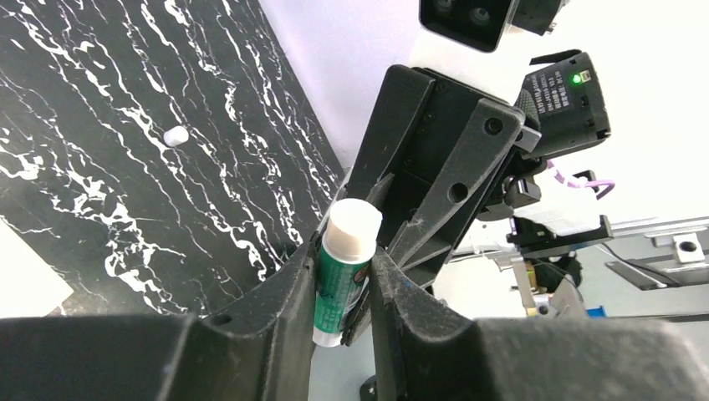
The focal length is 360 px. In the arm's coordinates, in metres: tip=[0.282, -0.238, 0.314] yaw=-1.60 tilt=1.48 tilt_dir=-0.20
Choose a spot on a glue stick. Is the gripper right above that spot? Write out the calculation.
Glue stick: at (348, 248)
Where the gripper would land: (4, 315)
Offset right in the image: about -0.025 m (measured in the arm's xy plane; from this camera angle, the point appears right of the landing spot)
Offset up in the image: about -0.013 m (measured in the arm's xy plane; from this camera angle, the point appears above the landing spot)
Image right, in the arm's axes = (cos(yaw), sin(yaw)) = (cos(-1.60), sin(-1.60)) = (-0.029, -1.000)
Image up, in the arm's axes = (-sin(yaw), cos(yaw)) = (1.000, -0.029)
Move = offset right * image right + offset up * image up = -0.025 * (-0.029, -1.000) + (-0.013) * (1.000, -0.029) = (-0.012, 0.025) m
Target = tip + move = (0.282, -0.238) + (-0.012, 0.025) = (0.270, -0.213) m
Length of the move = sqrt((-0.012)^2 + 0.025^2) = 0.028 m
Lined up (within 0.02 m)? 0.028 >= 0.02, so no
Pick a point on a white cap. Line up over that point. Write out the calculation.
White cap: at (355, 216)
Where the gripper would land: (4, 315)
Offset right in the image: about -0.028 m (measured in the arm's xy plane; from this camera angle, the point appears right of the landing spot)
Offset up in the image: about -0.003 m
Image right, in the arm's axes = (cos(yaw), sin(yaw)) = (cos(-1.60), sin(-1.60)) = (-0.029, -1.000)
Image up, in the arm's axes = (-sin(yaw), cos(yaw)) = (1.000, -0.029)
Move = offset right * image right + offset up * image up = -0.028 * (-0.029, -1.000) + (-0.003) * (1.000, -0.029) = (-0.002, 0.028) m
Target = tip + move = (0.282, -0.238) + (-0.002, 0.028) = (0.280, -0.210) m
Length of the move = sqrt((-0.002)^2 + 0.028^2) = 0.028 m
Lined up before moving (within 0.02 m)? 0.028 >= 0.02, so no
